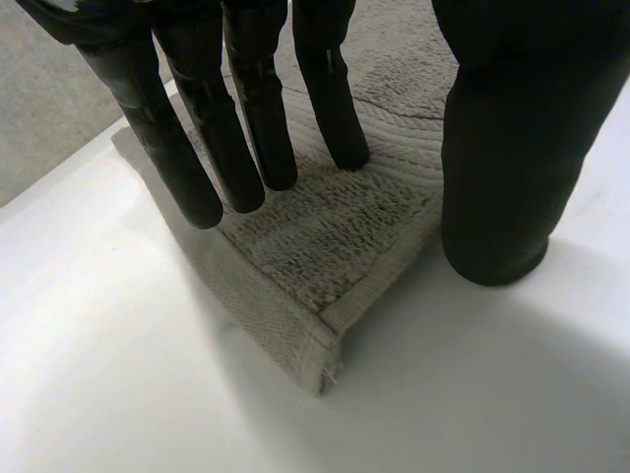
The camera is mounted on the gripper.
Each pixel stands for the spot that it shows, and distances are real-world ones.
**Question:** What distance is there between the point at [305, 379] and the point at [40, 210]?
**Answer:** Looks like 39.7 cm.

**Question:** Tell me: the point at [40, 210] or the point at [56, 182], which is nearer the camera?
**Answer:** I'd say the point at [40, 210].

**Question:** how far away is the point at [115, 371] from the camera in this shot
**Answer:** Its depth is about 13.9 cm.

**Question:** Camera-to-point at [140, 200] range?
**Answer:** It's about 25.4 cm away.

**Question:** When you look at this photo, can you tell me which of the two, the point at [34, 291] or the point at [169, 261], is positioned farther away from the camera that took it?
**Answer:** The point at [34, 291] sits farther back.

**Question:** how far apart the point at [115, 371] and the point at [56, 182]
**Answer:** 42.6 cm or so.

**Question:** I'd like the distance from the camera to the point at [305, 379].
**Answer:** The depth is 10.1 cm.

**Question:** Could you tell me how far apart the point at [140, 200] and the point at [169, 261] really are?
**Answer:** Best guess: 9.9 cm.

